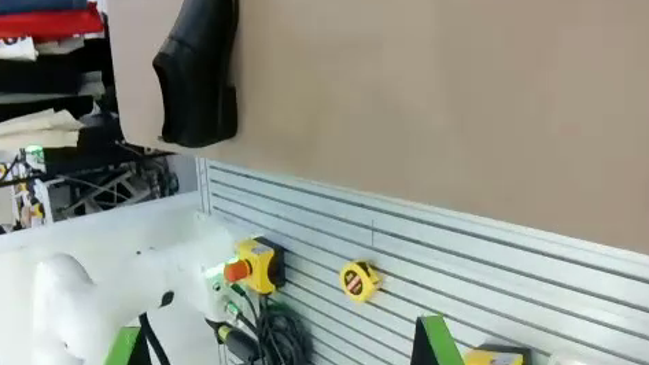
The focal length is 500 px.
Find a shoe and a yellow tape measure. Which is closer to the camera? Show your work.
Shoe: at (192, 63), depth ≈ 59.8 cm
Yellow tape measure: at (360, 281), depth ≈ 71.5 cm
Compare the depths: 59.8 < 71.5
Closer: shoe
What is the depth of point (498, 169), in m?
0.37
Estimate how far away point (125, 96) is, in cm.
98.5
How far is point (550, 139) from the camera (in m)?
0.33
